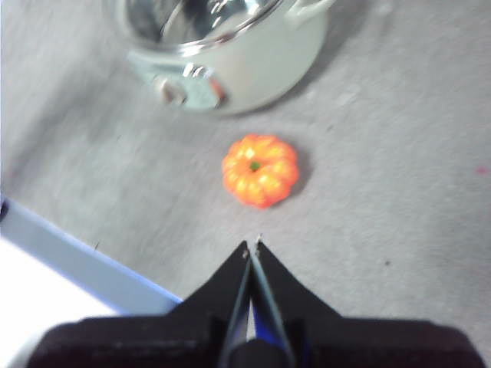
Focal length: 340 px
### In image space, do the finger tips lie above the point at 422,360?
yes

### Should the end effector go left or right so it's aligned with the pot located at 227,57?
left

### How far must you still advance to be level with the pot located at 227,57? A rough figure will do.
24 centimetres

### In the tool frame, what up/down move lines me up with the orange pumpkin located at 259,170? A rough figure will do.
5 centimetres down

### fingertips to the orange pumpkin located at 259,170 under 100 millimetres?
no

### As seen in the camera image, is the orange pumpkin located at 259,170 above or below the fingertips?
above

